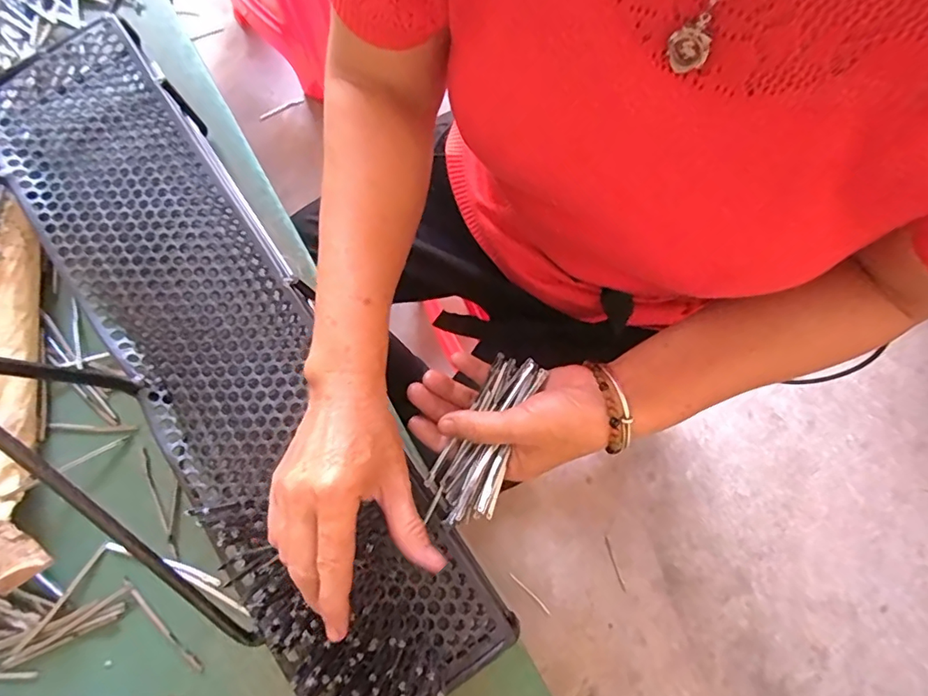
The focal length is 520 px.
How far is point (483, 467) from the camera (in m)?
0.350
